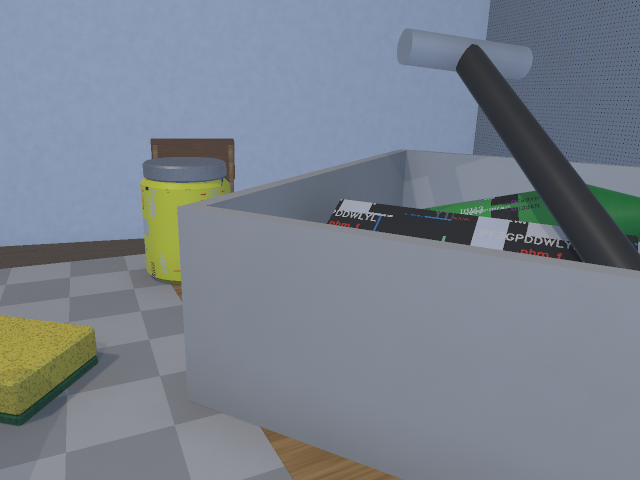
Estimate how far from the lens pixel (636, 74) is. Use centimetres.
about 287.7 centimetres
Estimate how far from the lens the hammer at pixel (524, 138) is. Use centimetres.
about 31.3 centimetres
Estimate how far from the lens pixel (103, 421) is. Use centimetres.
about 27.4 centimetres
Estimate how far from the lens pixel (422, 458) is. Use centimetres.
about 23.0 centimetres
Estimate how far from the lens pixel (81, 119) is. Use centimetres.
about 336.2 centimetres
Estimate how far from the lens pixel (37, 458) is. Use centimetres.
about 24.5 centimetres
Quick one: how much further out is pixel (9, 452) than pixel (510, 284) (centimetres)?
about 5.6 centimetres
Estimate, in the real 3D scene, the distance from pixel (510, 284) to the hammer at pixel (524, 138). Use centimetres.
about 15.8 centimetres
